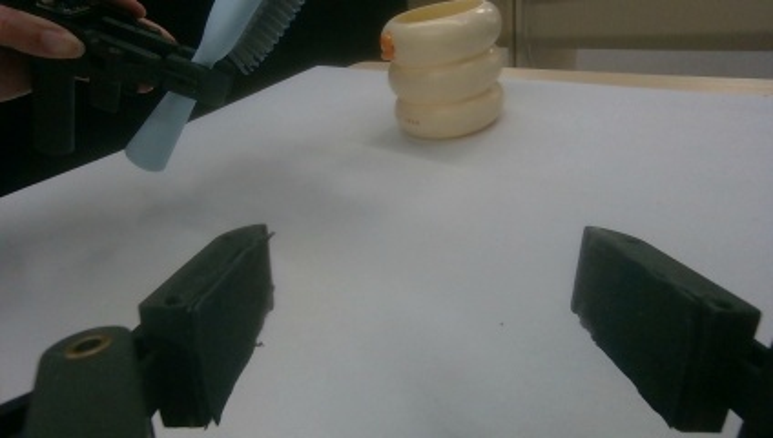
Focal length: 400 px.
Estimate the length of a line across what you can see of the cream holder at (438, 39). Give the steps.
Physical size ≈ 9.7 cm
Edge pixels: (388, 71), (501, 67)
Apparent size = sqrt((501 - 388)^2 + (71 - 67)^2) = 113 px
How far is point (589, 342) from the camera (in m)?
0.170
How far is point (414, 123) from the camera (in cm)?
35.9
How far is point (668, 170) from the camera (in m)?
0.261
